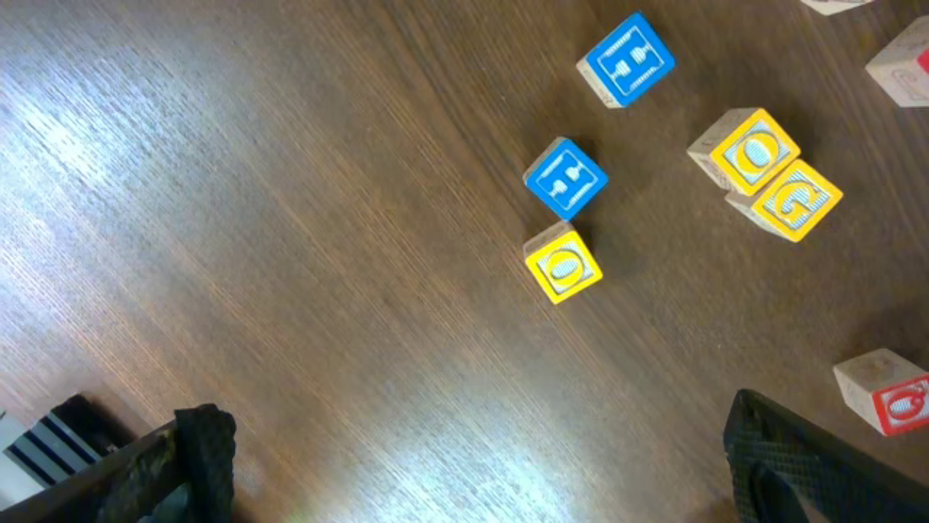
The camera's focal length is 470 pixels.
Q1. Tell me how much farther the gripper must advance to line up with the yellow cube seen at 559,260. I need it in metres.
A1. 0.150 m along the approach axis.

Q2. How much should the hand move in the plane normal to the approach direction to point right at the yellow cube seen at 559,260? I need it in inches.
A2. The gripper should go 1.9 in to the right and 1.4 in down.

